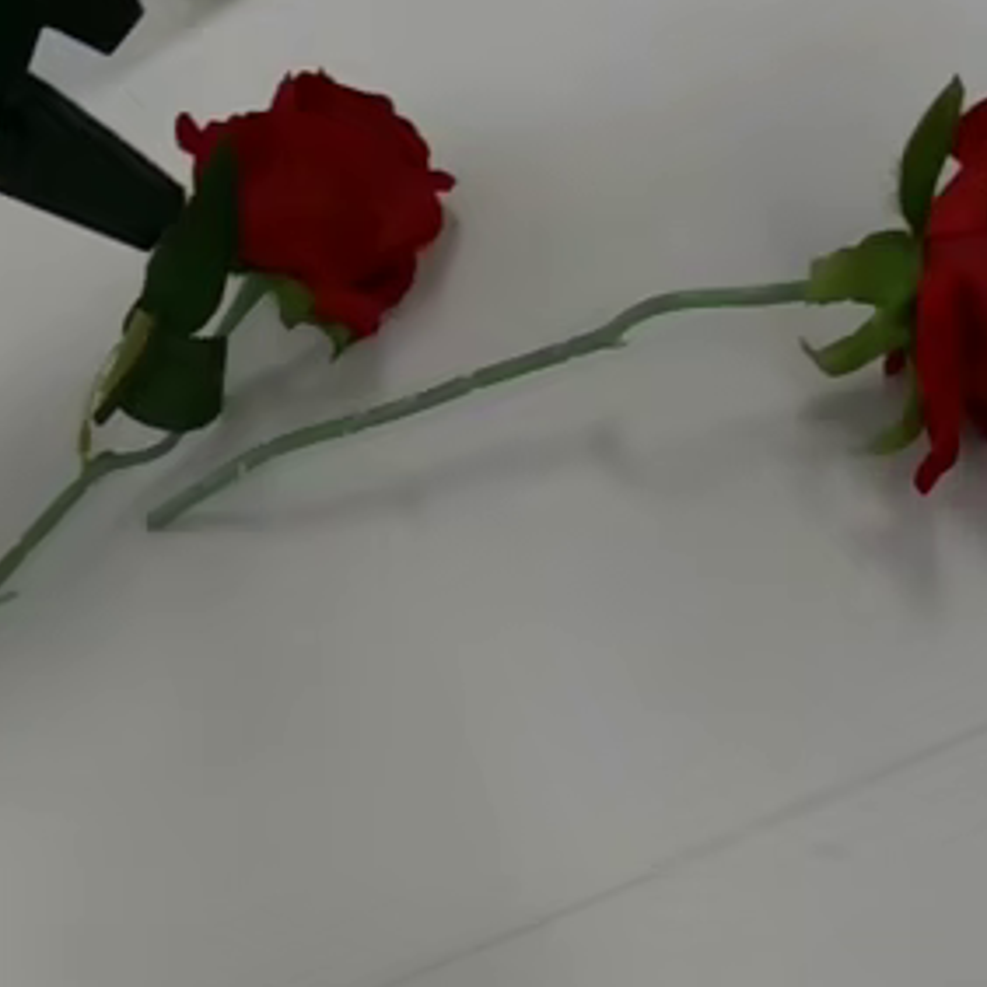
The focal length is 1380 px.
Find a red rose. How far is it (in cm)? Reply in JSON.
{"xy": [327, 190], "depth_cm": 40.7}
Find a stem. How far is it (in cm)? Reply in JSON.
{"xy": [617, 330], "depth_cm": 36.9}
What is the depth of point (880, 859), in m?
0.289
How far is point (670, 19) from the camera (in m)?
0.440
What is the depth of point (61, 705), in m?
0.433
